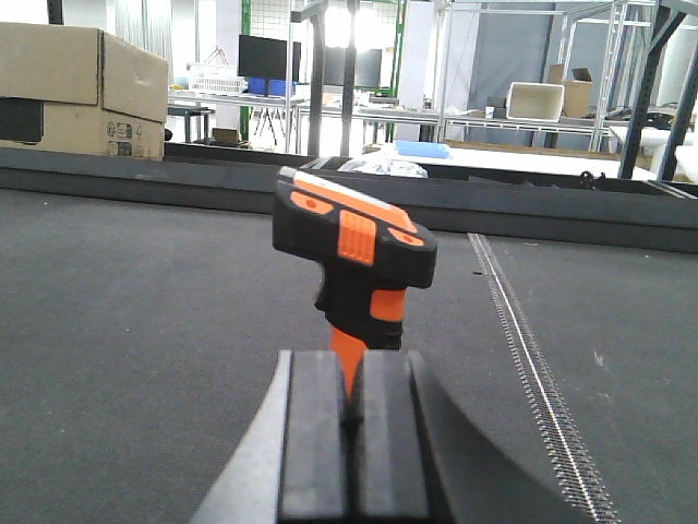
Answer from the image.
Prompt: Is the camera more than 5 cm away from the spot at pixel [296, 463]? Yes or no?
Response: Yes

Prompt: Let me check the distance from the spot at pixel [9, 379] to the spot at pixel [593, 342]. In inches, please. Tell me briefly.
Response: The spot at pixel [9, 379] and the spot at pixel [593, 342] are 20.2 in apart.

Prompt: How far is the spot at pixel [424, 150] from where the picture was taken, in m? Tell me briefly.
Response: Looking through the camera, the spot at pixel [424, 150] is about 2.158 m away.

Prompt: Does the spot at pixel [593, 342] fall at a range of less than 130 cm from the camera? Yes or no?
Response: Yes

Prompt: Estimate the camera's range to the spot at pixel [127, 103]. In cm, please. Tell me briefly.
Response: Measured from the camera, the spot at pixel [127, 103] is 104.3 cm away.

